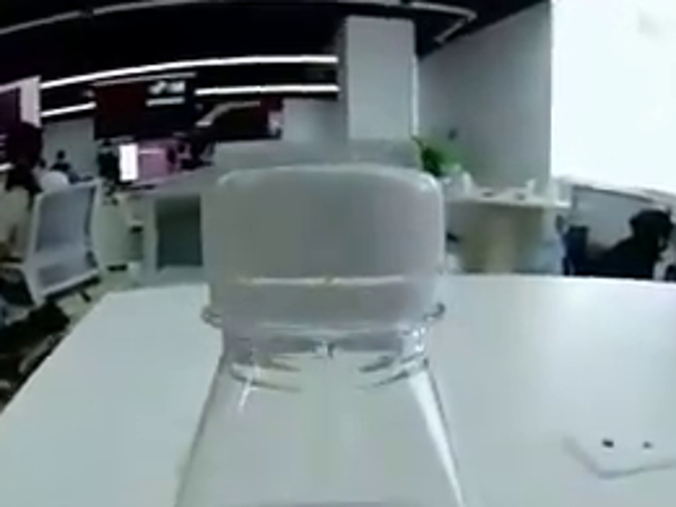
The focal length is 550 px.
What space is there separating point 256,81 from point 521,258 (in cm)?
374.4

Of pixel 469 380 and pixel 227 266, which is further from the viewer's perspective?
pixel 469 380

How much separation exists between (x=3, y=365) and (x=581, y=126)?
4.118m

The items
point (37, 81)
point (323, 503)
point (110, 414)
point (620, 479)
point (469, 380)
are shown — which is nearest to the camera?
point (323, 503)

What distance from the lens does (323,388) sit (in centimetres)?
6.0

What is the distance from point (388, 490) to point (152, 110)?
3.257 meters

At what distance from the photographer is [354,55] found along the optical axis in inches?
214.51

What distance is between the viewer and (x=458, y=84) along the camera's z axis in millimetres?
5869

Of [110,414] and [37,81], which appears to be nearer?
[110,414]

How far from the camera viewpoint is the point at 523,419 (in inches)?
15.51

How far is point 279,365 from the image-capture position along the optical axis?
60mm

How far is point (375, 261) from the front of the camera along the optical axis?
0.195 ft

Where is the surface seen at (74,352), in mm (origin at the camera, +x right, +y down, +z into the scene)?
(-290, 95, 552)

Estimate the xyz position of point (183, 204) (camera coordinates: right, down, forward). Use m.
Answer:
(-0.479, -0.171, 1.701)

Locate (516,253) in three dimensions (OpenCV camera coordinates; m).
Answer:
(1.143, -0.041, 3.463)

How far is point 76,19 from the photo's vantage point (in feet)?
14.675

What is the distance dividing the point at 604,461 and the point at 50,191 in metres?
2.500

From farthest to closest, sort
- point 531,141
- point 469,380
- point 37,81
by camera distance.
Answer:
point 531,141
point 37,81
point 469,380

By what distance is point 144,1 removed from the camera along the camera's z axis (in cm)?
451.4

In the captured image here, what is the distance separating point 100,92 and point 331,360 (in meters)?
3.349

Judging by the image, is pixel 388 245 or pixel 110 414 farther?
pixel 110 414

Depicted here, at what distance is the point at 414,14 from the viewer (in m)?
5.531

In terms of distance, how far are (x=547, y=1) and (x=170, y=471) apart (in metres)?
4.956
